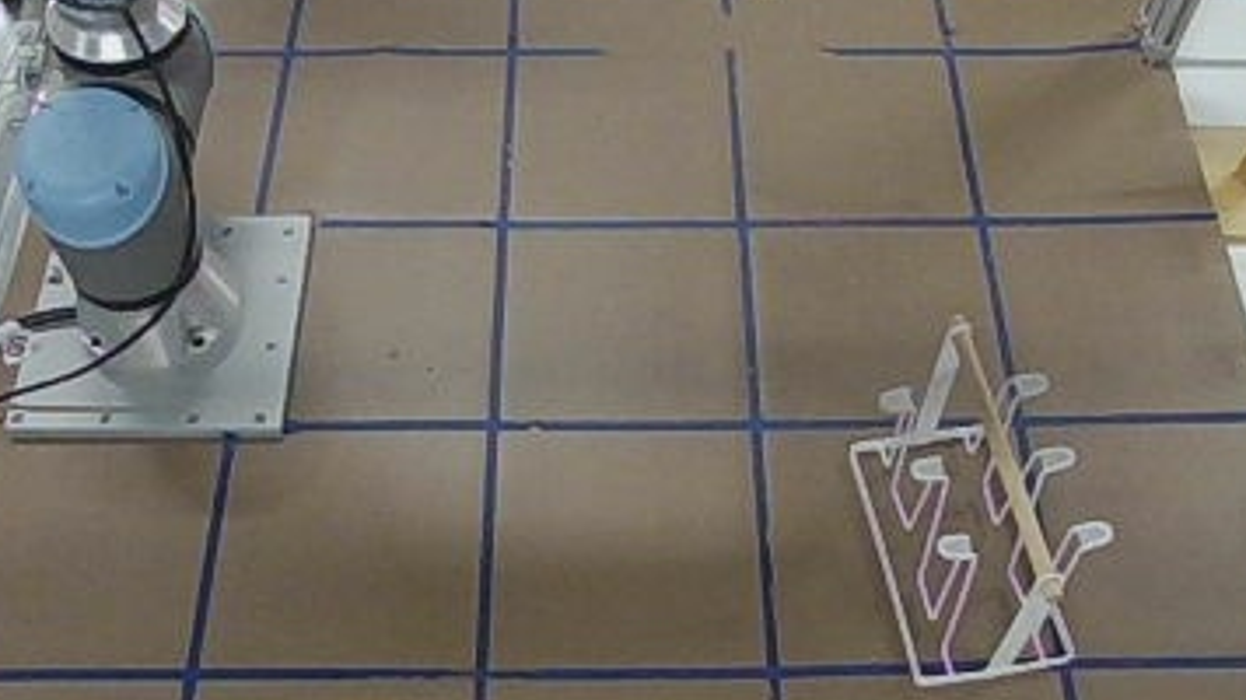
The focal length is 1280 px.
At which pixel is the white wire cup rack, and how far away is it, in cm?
(953, 484), 114.5 cm
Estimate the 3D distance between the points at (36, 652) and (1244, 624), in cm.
101.2
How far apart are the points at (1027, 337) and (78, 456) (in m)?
0.888
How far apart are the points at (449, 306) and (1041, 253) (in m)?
0.587
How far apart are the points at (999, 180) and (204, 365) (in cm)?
81.3
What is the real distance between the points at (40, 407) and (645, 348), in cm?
56.1
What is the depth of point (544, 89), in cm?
139.3
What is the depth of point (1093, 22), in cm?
143.9
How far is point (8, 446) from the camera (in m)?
1.173
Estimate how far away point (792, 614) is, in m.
1.086
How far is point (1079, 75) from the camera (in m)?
1.397
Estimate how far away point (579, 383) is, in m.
1.204
